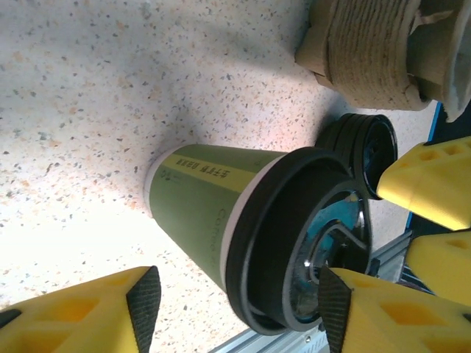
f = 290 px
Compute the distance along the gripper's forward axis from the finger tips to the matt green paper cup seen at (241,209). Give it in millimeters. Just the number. 28
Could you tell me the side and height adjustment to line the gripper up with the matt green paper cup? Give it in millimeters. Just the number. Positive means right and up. 0, 9
